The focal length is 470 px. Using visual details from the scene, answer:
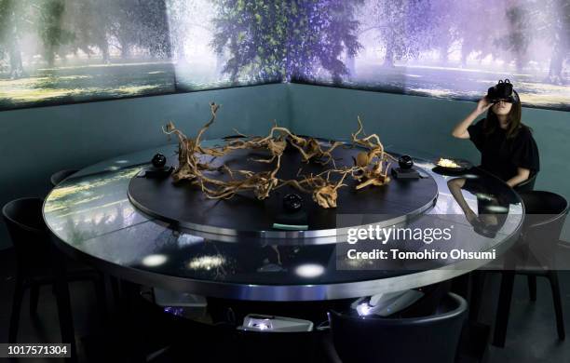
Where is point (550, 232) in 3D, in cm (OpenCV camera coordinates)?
(121, 23, 213)

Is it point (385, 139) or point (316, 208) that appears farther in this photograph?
point (385, 139)

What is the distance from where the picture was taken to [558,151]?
3.34 meters

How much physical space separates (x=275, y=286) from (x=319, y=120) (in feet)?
12.0

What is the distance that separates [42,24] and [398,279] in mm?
3089

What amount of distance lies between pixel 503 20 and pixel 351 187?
2.22m

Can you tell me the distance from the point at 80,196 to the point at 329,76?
3166 millimetres

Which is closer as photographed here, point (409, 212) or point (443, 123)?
point (409, 212)

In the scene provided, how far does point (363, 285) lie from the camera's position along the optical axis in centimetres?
133

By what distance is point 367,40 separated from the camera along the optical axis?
4395mm

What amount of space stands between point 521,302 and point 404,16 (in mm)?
2534

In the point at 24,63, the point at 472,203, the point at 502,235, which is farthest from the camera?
the point at 24,63

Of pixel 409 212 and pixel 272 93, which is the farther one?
pixel 272 93

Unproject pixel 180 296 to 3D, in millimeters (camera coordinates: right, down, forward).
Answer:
(-389, 427, 1740)

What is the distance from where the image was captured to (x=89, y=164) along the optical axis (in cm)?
364

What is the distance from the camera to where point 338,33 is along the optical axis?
4.58 m

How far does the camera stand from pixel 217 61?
4449mm

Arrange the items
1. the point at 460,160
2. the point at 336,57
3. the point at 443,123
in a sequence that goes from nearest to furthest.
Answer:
the point at 460,160 → the point at 443,123 → the point at 336,57

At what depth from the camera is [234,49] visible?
4.54m

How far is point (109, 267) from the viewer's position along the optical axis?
146cm

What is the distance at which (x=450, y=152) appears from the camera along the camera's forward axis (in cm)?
385

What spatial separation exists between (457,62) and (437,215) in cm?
235

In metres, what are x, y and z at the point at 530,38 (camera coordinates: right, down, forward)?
(1.74, -1.01, 3.33)
